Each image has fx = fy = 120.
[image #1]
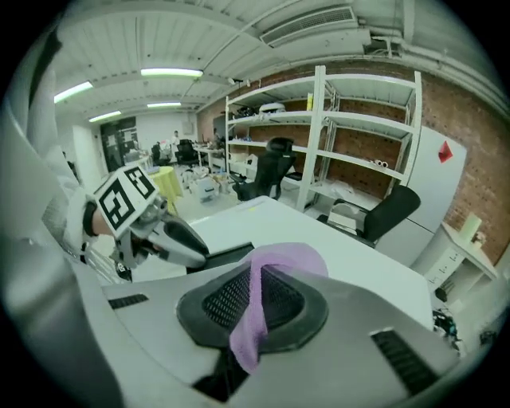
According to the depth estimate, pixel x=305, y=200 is 151.2 cm from the camera.
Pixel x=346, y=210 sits 106.2 cm from the camera.
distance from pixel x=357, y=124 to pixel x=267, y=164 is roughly 125.5 cm
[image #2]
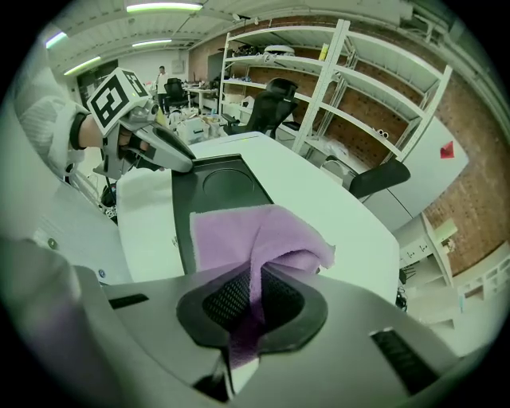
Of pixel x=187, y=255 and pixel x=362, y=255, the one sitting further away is pixel x=362, y=255.
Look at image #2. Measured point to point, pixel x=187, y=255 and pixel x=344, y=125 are 211.9 cm apart.
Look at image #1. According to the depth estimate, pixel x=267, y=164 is 111.6 cm from the camera.
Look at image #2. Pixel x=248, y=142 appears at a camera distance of 46.4 cm.
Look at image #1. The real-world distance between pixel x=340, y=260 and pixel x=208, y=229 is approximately 44.2 cm.
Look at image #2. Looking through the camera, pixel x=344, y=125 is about 130.4 cm away.
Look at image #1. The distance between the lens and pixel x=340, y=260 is 29.5 cm.
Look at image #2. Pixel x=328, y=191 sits 37.2 cm from the camera.
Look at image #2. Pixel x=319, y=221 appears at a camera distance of 29.0 cm.
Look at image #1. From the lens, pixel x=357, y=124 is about 102.9 cm away.
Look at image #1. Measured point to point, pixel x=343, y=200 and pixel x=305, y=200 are 53.8 cm apart.
